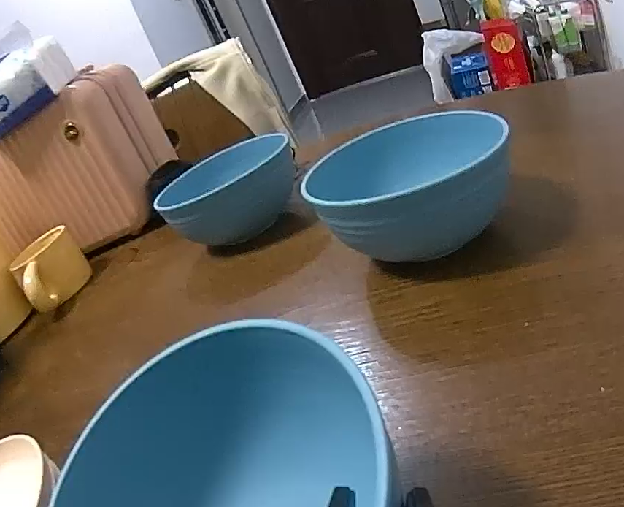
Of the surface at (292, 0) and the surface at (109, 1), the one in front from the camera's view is the surface at (109, 1).
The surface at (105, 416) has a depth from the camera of 19 cm.
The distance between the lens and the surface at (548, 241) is 34 cm.
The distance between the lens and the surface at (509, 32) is 177 cm.
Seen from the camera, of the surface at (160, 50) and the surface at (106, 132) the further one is the surface at (160, 50).
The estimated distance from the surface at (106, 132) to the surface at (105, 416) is 57 cm.
